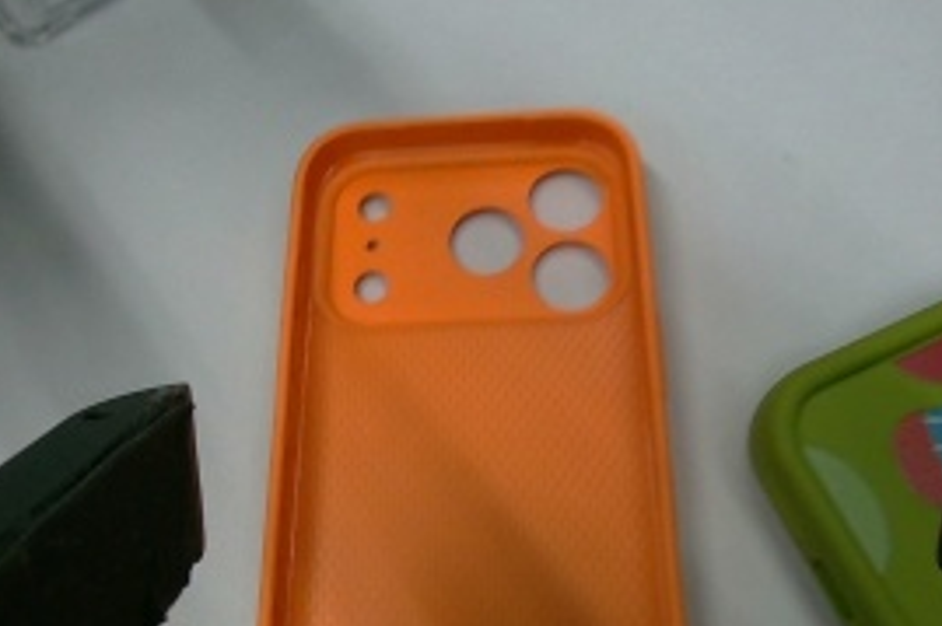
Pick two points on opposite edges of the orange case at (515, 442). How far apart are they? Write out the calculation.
Actual span ~ 7.7 cm
Edge pixels: (274, 442), (667, 442)
Span in the image = 667 - 274 = 393 px
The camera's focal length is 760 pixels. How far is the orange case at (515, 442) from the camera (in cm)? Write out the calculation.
Depth = focal length * actual span / span in the image = 760 * 7.7 / 393 = 14.9 cm
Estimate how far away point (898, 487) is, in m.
0.14
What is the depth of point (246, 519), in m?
0.15
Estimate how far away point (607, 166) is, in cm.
17.3
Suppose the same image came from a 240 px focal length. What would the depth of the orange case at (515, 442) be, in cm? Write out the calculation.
Depth = focal length * actual span / span in the image = 240 * 7.7 / 393 = 4.7 cm
